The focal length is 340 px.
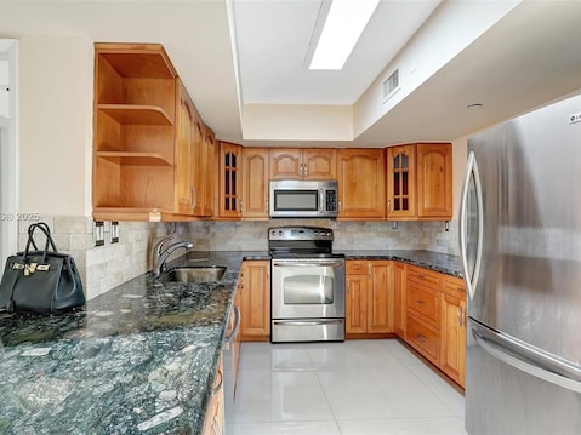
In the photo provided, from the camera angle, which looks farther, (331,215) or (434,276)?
(331,215)

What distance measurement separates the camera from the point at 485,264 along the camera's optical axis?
5.49 ft

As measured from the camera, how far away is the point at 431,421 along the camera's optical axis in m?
2.16

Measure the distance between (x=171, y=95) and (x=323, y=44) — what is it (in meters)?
0.93

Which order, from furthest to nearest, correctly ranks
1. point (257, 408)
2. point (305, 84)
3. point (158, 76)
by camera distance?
point (305, 84) → point (257, 408) → point (158, 76)

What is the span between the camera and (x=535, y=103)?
7.75 feet

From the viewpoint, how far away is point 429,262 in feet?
10.1

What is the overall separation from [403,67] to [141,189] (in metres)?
1.80

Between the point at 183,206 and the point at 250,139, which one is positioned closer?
the point at 183,206

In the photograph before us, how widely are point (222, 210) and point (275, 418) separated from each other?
2.09 m

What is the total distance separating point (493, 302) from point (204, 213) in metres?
2.20

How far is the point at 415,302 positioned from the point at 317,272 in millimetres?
951

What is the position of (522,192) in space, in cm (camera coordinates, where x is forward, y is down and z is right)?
(145, -10, 94)

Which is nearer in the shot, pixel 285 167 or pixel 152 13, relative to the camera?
pixel 152 13

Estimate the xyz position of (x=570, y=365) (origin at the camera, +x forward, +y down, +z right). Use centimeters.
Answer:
(126, 52, 99)

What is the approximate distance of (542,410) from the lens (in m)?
1.38

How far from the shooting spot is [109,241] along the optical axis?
1751 millimetres

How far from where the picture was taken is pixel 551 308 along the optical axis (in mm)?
1325

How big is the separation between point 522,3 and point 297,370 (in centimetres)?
267

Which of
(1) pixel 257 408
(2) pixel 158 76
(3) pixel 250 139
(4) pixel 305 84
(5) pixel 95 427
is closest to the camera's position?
(5) pixel 95 427

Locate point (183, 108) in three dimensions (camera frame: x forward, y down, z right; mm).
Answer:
(2032, -663, -651)

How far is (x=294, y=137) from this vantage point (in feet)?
11.2

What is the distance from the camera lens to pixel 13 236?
57.6 inches
